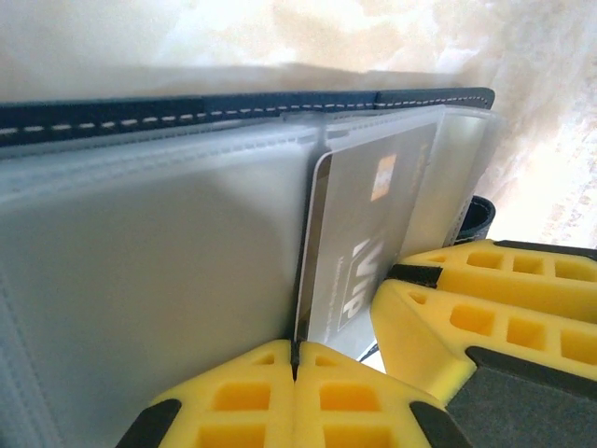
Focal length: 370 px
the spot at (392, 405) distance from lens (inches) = 2.5
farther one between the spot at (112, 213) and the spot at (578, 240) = spot at (578, 240)
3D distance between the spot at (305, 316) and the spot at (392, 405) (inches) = 1.3
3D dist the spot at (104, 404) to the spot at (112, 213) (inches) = 1.4
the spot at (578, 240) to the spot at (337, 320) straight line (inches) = 15.4
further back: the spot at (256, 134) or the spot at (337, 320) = spot at (337, 320)
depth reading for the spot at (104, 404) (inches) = 2.5
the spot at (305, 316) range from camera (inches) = 3.6
